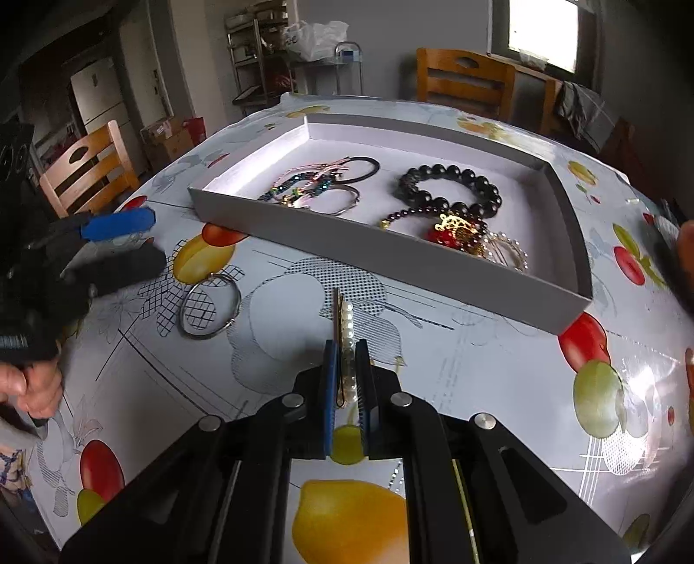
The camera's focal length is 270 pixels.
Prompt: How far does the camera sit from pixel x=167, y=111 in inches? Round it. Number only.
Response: 76

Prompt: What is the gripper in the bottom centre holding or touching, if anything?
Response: It is holding a slim hair clip decorated with pearls.

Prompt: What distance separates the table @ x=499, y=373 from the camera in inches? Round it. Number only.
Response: 5

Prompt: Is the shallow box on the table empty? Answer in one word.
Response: No

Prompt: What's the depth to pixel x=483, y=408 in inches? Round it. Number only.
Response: 4

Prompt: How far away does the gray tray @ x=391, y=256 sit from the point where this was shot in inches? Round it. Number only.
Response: 6

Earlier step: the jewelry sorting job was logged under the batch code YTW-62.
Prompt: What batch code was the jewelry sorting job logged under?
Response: YTW-62

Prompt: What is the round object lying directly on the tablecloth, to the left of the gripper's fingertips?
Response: A silver bangle

